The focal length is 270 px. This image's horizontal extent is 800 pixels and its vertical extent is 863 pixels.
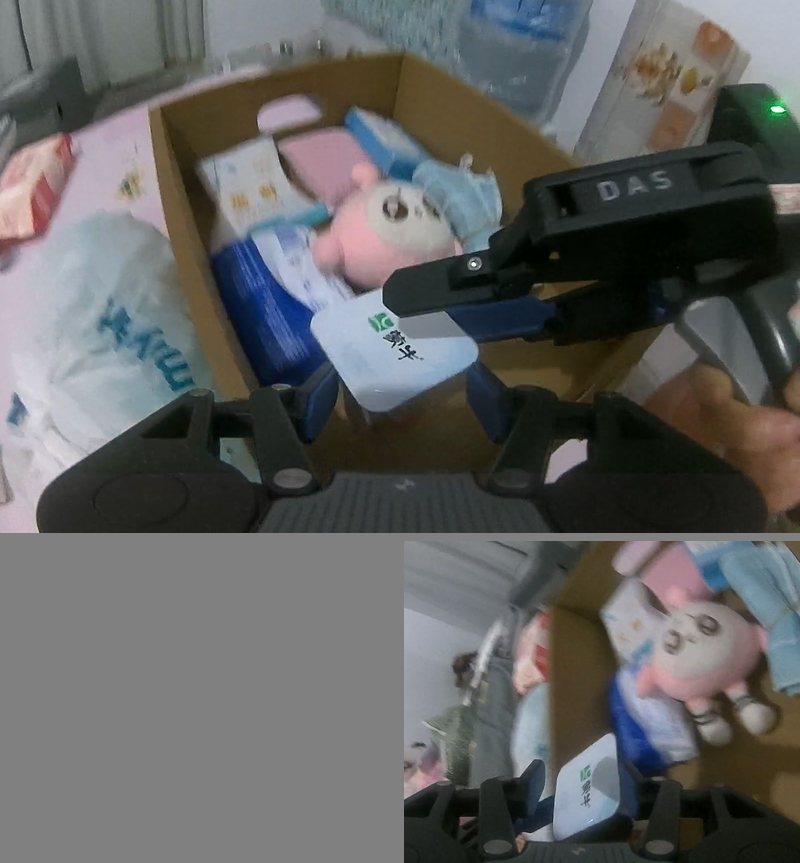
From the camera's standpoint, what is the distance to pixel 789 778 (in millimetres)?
169

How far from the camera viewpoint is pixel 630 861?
2.05 inches

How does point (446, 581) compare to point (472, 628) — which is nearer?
point (446, 581)

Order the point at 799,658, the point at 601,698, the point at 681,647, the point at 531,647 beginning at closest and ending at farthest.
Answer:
1. the point at 799,658
2. the point at 681,647
3. the point at 601,698
4. the point at 531,647

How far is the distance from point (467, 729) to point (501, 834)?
0.890m

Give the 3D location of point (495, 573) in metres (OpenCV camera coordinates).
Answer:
(-1.004, -1.237, 2.284)

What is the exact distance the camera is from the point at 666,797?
8.1 cm

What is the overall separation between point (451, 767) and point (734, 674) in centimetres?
77.3

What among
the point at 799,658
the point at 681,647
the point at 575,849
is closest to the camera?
the point at 575,849

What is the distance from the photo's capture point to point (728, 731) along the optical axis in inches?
8.65

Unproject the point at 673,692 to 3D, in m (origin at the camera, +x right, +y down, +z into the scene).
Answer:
(0.063, -0.008, 0.235)

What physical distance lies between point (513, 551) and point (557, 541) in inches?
24.12

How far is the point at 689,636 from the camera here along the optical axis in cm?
20.8

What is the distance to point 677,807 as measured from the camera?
74 millimetres

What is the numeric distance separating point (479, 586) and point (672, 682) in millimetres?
2720

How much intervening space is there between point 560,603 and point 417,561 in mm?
2645

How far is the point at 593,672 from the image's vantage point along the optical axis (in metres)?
0.351

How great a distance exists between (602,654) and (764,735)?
0.822 ft

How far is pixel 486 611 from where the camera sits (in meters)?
2.612

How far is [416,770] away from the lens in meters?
1.231

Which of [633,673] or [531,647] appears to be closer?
[633,673]

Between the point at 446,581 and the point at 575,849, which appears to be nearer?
the point at 575,849

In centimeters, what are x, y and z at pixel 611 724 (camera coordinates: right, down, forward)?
(1.1, 2.5, 31.4)
